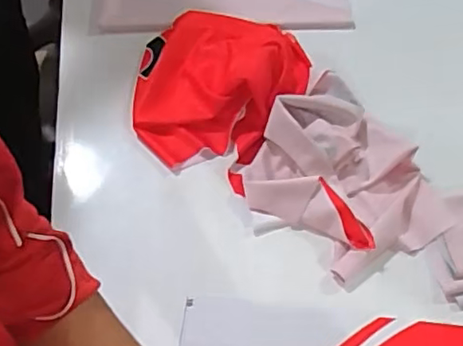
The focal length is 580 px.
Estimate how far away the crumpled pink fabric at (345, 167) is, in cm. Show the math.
Edge pixels: (277, 97), (435, 238)
True span ~ 25.6 cm
Span in pixels = sqrt((435 - 277)**2 + (238 - 97)**2) = 212 px
Depth = focal length * true span / span in pixels = 580 * 25.6 / 212 = 70.0 cm
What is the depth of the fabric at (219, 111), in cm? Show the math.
Edge pixels: (231, 16), (173, 169)
True span ~ 21.2 cm
Span in pixels = sqrt((231 - 173)**2 + (169 - 16)**2) = 164 px
Depth = focal length * true span / span in pixels = 580 * 21.2 / 164 = 75.0 cm
